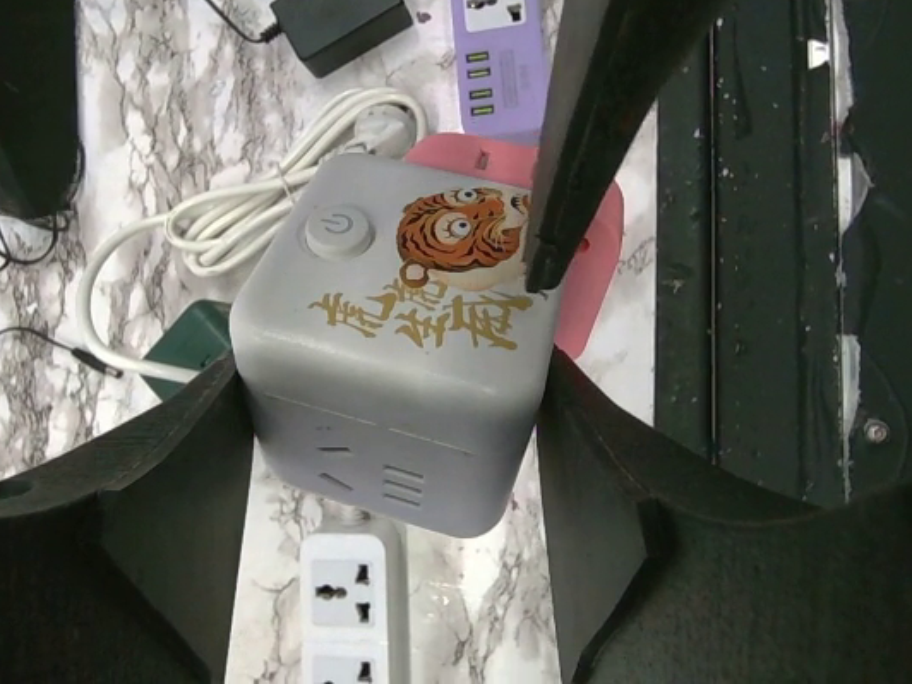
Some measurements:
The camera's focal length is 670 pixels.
Does the white power strip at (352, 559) fail to be farther from the camera than the pink adapter?
no
Which is horizontally closer to the right edge of the image, the pink adapter or the white power strip?
the pink adapter
If this photo were flipped horizontally, left to right, would the pink adapter be on the left or right side of the white power strip?
left
A shout from the camera bounces off each object. Which of the white power strip or the pink adapter sends its echo back quicker?
the pink adapter
